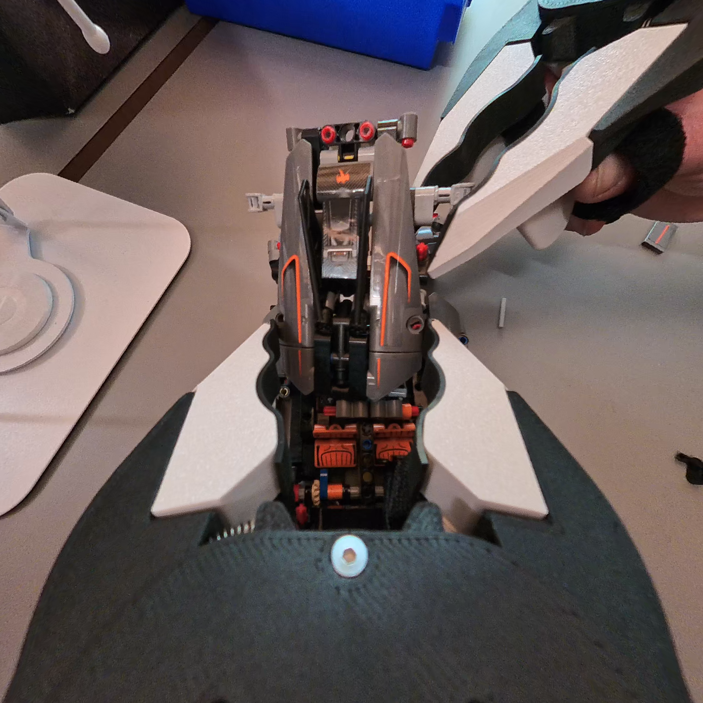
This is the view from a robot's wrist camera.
Operator: What is the direct line distance between the point at (377, 303) and the grey-and-orange Lego vehicle at (348, 288) in inches?
Robot: 0.7 inches.
Operator: depth from camera for the grey-and-orange Lego vehicle at (348, 288)
Report lengths in inches.
Robot: 5.4 inches.
Operator: closer to camera: the point at (322, 79) or the point at (515, 25)?
Robot: The point at (515, 25).
Operator: What's the depth of the point at (413, 24) in this frame in inches?
Robot: 10.3 inches.
Operator: What's the depth of the point at (67, 204) in this frame in inches?
Robot: 9.1 inches.
Operator: Which is the more distant of the point at (468, 401) and the point at (377, 303)?
Robot: The point at (377, 303).
Operator: Report the point-to-point distance between the point at (515, 25) and the point at (468, 401). Report lengths in inches.
Robot: 7.0 inches.
